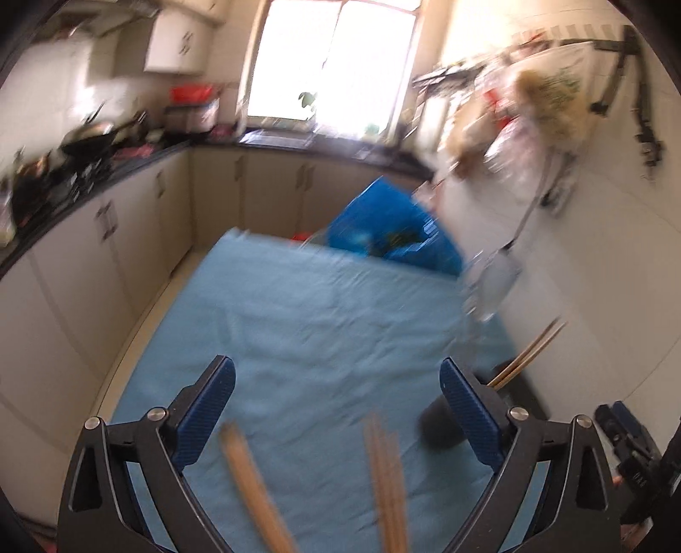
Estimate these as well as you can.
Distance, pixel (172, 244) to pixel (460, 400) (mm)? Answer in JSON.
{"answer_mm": 1634}

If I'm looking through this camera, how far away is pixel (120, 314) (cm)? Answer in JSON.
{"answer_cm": 88.7}

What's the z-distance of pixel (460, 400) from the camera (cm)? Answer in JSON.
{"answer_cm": 9.0}

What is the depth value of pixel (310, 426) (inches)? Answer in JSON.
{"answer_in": 11.5}

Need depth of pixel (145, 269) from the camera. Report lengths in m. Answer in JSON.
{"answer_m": 1.074}

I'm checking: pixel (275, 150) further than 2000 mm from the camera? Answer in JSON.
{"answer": false}

